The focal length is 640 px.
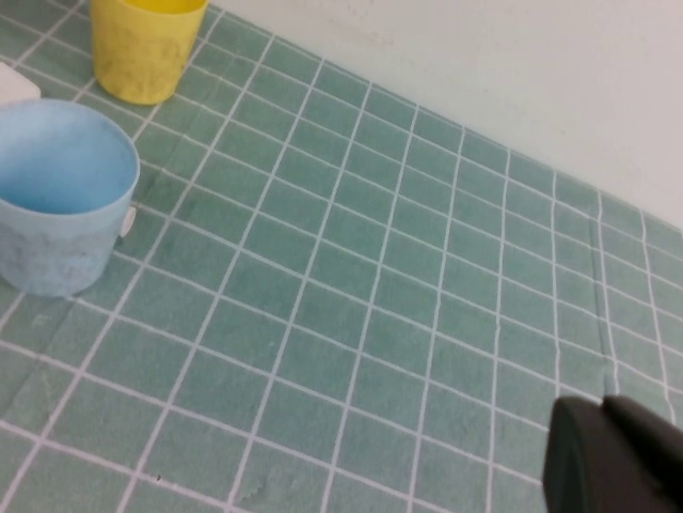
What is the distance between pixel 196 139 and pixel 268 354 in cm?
18.5

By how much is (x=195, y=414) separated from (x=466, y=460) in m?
0.172

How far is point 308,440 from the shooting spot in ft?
1.228

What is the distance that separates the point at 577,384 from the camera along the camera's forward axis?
0.484 metres

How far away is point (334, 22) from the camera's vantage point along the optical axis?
1.955 ft

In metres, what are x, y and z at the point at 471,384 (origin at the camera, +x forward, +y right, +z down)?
(0.446, 0.094, 0.082)

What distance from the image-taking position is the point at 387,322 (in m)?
0.451

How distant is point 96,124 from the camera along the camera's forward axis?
347 millimetres

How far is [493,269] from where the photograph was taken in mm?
527

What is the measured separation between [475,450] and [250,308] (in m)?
0.170

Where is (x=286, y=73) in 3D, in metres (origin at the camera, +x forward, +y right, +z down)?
(0.581, -0.043, -0.173)

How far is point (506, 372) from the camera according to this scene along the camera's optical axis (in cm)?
46.4

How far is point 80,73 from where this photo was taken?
48.5cm

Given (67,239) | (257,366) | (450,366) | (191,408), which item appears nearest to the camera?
(67,239)

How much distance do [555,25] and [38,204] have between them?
440 millimetres

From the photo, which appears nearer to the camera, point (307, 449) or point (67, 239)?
point (67, 239)

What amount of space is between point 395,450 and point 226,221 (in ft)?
0.625

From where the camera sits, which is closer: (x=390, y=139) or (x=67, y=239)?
(x=67, y=239)

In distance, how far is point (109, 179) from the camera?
36.2 cm

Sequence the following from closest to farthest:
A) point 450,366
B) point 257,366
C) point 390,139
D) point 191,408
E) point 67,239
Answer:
point 67,239
point 191,408
point 257,366
point 450,366
point 390,139

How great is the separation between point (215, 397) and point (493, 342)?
0.707ft

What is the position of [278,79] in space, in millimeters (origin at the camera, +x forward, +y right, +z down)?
(570, -49, -164)

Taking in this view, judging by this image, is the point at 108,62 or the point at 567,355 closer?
the point at 108,62
